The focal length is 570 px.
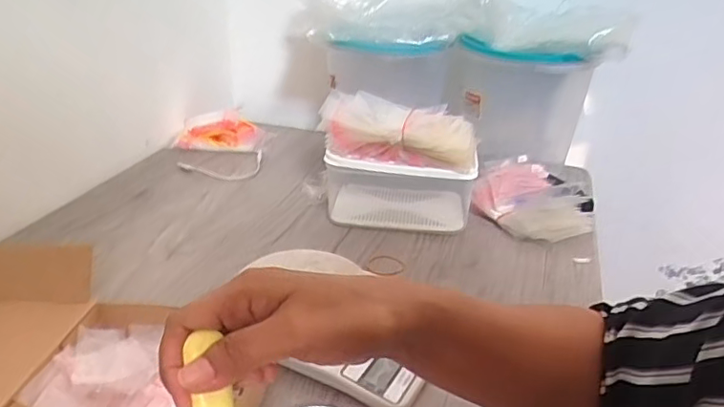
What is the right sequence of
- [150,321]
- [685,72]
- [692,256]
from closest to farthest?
[150,321] < [685,72] < [692,256]

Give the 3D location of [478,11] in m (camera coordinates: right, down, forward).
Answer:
(0.176, -0.290, 0.863)

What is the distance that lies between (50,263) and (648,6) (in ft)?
2.693

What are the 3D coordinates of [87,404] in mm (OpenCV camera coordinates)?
(-210, 154, 435)

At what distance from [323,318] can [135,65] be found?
43.10 inches

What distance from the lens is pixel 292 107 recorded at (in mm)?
1187

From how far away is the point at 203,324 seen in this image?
28.4cm

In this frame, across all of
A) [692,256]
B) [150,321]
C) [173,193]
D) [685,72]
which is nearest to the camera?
[150,321]

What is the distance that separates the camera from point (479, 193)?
30.18 inches

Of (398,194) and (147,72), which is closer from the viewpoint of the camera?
(398,194)

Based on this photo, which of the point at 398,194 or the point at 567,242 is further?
the point at 398,194

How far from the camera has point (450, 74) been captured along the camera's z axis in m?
0.845

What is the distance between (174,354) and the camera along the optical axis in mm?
279

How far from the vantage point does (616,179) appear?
102.9 cm

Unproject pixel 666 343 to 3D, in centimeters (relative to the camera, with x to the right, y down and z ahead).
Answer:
(18.5, 8.5, 34.6)

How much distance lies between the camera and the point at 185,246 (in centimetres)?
66.4

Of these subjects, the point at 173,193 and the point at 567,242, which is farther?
the point at 173,193

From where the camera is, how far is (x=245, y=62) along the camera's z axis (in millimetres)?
1102

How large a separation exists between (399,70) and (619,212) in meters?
0.504

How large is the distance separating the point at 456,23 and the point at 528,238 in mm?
378

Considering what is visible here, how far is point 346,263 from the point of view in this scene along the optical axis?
2.011 ft

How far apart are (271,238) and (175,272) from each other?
0.450 ft

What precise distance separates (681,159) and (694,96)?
11.6cm
